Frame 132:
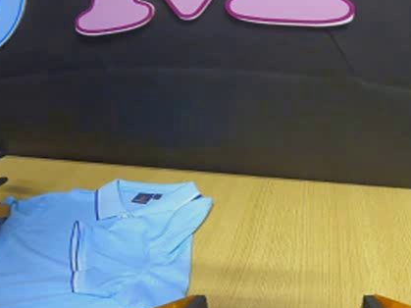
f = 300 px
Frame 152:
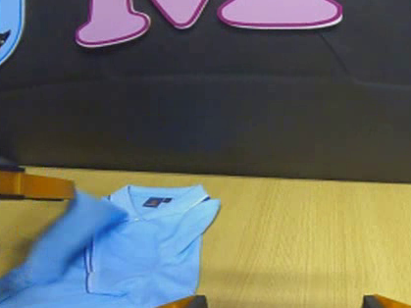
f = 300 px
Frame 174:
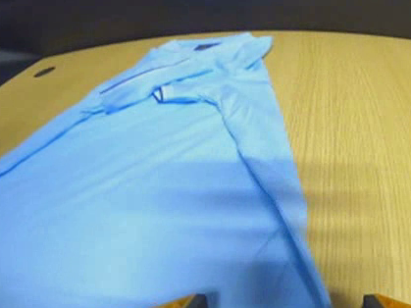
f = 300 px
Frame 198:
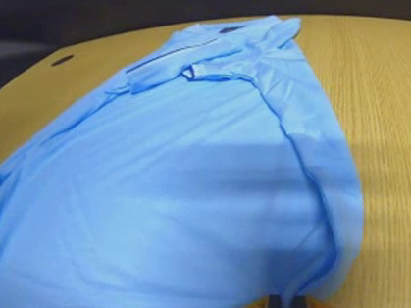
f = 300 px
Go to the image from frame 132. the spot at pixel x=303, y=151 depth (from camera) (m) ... 0.487
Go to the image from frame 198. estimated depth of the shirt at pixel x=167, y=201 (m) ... 0.219
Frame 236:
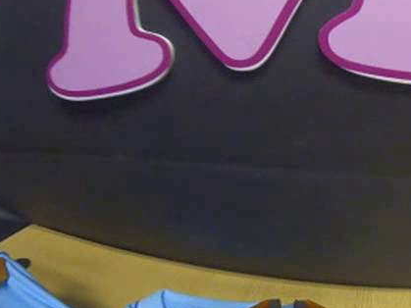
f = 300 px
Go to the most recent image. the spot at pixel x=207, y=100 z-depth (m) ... 0.236
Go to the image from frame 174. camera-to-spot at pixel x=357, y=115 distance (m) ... 0.291
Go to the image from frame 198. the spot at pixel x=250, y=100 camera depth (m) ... 0.295
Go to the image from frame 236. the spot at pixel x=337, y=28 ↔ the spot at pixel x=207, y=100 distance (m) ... 0.117
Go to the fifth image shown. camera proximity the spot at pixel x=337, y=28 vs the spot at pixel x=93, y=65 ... spot at pixel x=337, y=28
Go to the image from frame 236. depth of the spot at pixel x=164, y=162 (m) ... 0.299
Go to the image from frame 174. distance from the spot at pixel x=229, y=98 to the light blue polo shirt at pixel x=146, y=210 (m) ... 0.189
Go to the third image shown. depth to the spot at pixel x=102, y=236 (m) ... 0.233
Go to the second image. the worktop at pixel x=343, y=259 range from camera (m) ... 0.317
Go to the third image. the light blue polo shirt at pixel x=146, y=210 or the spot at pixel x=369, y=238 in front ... spot at pixel x=369, y=238
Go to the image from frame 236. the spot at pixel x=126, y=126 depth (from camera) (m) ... 0.288
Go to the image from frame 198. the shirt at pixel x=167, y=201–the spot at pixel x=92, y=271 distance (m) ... 0.084
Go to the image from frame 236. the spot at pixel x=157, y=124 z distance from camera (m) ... 0.271
